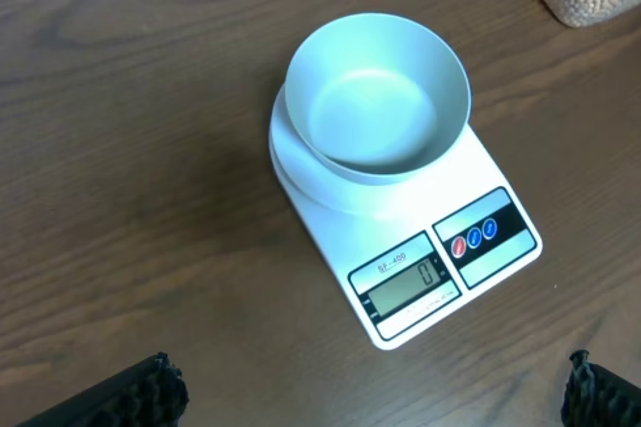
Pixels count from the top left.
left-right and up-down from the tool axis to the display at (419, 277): Right by 3 cm, down by 9 cm.
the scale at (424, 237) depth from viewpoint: 32 cm.
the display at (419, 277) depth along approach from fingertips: 19 cm.
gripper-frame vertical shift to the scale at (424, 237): Down by 7 cm.
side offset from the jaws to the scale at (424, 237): Right by 3 cm.
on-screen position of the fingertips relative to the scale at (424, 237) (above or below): Below.
